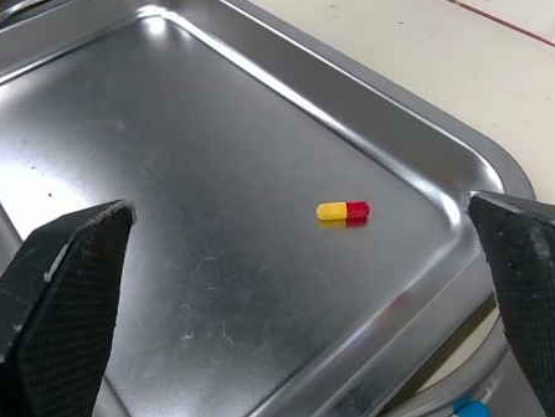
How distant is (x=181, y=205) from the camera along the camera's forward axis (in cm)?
22.9

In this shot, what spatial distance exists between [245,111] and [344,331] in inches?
5.36

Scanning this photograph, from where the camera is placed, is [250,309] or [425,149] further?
[425,149]

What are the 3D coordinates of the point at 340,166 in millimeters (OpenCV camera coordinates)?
(31, -21, 239)

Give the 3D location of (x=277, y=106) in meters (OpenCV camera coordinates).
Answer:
(0.000, -0.057, 0.269)

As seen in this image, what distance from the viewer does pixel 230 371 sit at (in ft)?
0.591

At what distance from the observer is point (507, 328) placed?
89 mm

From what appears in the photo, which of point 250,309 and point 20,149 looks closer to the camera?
point 250,309

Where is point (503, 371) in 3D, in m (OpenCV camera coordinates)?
(0.074, 0.054, 0.165)

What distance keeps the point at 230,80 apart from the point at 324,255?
0.132 m

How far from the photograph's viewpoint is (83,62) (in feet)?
1.003

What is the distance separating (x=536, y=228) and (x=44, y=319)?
7.5 cm

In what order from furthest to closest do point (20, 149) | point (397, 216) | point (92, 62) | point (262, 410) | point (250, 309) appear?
point (92, 62) > point (20, 149) > point (397, 216) > point (250, 309) > point (262, 410)

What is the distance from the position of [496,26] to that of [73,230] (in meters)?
0.306

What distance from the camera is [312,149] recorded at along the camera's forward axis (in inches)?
9.73

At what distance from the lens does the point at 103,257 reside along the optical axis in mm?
83

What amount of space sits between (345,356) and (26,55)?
0.272 meters

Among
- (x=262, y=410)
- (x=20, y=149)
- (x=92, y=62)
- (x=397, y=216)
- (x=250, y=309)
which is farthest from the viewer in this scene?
(x=92, y=62)

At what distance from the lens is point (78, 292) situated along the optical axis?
0.238ft

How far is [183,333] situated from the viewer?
19.0 centimetres

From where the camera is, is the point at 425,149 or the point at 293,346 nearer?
the point at 293,346

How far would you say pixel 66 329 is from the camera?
0.224ft
